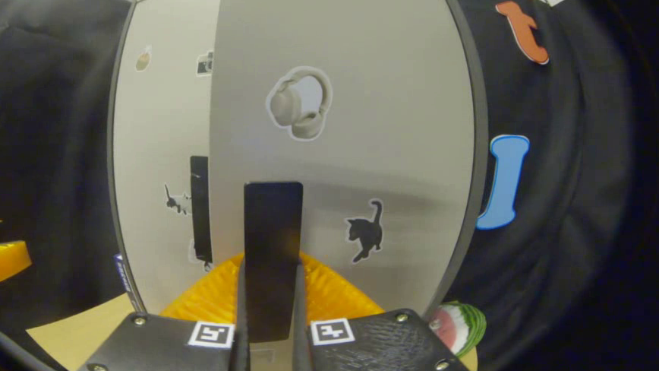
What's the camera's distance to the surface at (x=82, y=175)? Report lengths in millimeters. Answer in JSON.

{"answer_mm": 410}

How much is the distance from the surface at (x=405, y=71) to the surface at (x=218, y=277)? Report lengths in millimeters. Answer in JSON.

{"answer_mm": 192}

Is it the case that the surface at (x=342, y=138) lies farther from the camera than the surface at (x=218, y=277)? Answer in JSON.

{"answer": true}

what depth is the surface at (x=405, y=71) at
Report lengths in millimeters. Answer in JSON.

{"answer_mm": 156}

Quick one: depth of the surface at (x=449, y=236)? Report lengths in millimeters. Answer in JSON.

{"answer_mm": 193}

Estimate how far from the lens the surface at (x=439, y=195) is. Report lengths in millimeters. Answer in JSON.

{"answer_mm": 182}

